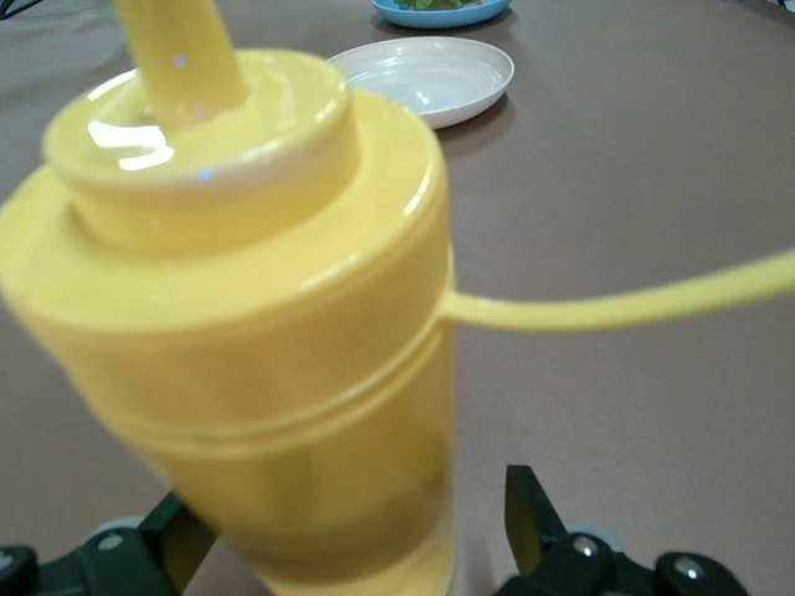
Does the cream-white plate located at x=449, y=80 lie closer than 710mm to the tips of the claw?
(A) No
(B) Yes
B
